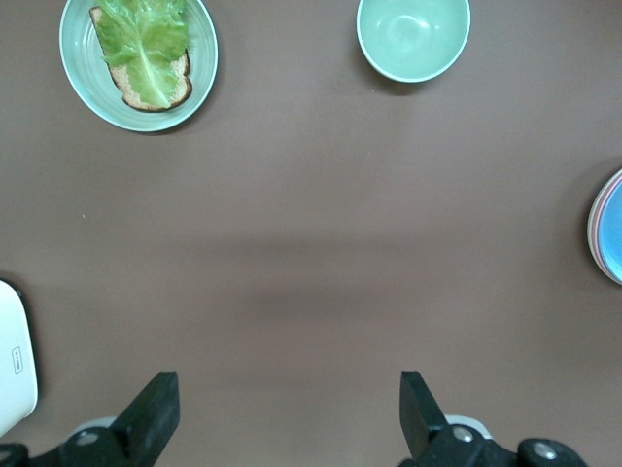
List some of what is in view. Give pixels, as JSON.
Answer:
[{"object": "blue plate", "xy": [612, 233]}]

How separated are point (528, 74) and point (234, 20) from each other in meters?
0.40

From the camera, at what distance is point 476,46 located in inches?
19.42

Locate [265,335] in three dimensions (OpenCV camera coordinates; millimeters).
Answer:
(-73, 148, 574)

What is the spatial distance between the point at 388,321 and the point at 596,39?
18.54 inches

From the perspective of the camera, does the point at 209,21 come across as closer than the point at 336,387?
Yes

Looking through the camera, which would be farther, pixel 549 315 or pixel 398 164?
pixel 549 315

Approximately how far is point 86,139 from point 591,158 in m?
0.70

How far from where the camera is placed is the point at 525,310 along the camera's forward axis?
0.57m

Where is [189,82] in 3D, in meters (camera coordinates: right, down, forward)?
(-0.165, -0.205, 0.494)

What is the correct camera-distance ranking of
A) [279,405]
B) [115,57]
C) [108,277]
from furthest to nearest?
[279,405] → [108,277] → [115,57]

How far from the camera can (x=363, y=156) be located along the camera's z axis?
0.52 meters

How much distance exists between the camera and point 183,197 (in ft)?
1.75

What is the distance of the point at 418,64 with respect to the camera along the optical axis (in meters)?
0.48

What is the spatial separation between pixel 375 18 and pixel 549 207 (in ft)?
1.16

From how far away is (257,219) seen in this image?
0.54 m

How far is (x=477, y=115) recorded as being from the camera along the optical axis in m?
0.51

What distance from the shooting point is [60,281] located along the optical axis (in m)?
0.56
